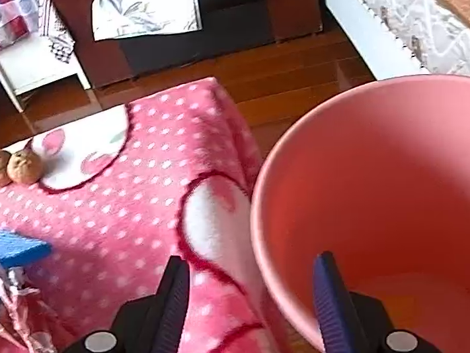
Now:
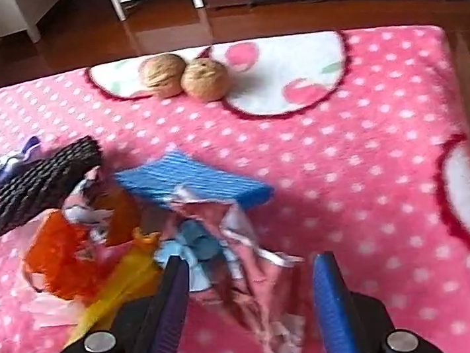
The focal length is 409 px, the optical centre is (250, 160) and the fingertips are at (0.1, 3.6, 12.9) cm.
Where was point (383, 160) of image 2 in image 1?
[143, 208]
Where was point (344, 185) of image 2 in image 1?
[112, 234]
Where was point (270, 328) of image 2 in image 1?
[31, 344]
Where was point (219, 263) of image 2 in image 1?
out of view
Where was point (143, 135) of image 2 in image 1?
out of view
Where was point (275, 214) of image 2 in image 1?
[63, 265]
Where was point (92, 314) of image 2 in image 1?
out of view
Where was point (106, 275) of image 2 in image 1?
out of view
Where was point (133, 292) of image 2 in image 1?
out of view
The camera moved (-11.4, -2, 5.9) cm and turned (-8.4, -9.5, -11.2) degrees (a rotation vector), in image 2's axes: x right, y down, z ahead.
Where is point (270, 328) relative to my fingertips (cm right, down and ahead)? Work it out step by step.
In image 1: (31, 344)
Lens distortion: too large to triangulate
Depth ≈ 16.4 cm
Right of the camera ≈ 0.9 cm
Down from the camera ≈ 7.1 cm
Offset = (right, down, depth) - fingertips = (0.9, 7.1, 16.4) - (0.1, 3.6, 12.9) = (0.8, 3.5, 3.5) cm
Would closing now pinch that exact spot? no
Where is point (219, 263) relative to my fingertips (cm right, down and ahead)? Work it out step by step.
In image 1: out of view, so can't triangulate
Depth ≈ 17.7 cm
Right of the camera ≈ -1.4 cm
Down from the camera ≈ 4.6 cm
Offset = (right, down, depth) - fingertips = (-1.4, 4.6, 17.7) - (0.1, 3.6, 12.9) = (-1.5, 1.0, 4.8) cm
Would closing now pinch that exact spot? no
